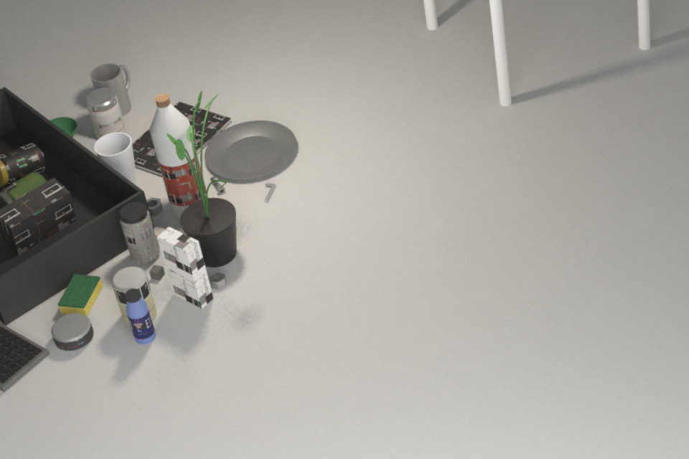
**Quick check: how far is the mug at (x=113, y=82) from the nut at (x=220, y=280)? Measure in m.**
0.72 m

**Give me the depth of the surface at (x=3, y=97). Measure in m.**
4.15 m

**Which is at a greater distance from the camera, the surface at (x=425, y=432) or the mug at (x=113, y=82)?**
the mug at (x=113, y=82)

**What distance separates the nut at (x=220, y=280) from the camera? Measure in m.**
3.67 m

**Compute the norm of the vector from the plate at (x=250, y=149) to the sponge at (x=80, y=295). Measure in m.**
0.59 m

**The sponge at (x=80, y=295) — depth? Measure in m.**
3.67 m

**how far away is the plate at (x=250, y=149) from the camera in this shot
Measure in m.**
4.02 m

